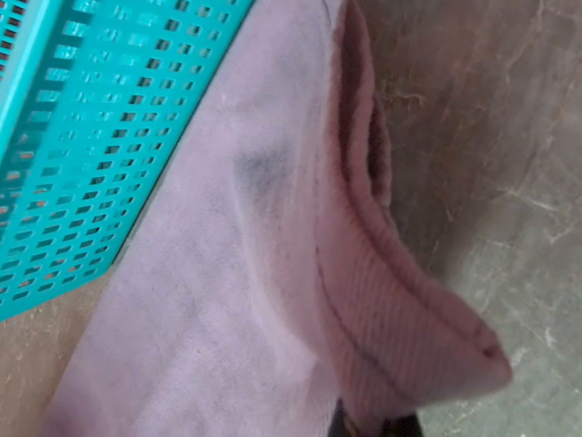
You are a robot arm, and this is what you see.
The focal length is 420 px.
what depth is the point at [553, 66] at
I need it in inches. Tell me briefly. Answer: The depth of the point at [553, 66] is 5.3 in.
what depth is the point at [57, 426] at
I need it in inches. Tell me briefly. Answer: The depth of the point at [57, 426] is 15.4 in.
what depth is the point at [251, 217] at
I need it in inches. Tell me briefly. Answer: The depth of the point at [251, 217] is 9.3 in.
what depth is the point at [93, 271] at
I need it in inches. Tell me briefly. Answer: The depth of the point at [93, 271] is 12.8 in.
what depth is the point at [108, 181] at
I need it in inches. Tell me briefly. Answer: The depth of the point at [108, 181] is 10.4 in.
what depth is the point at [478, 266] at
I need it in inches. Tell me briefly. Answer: The depth of the point at [478, 266] is 6.2 in.
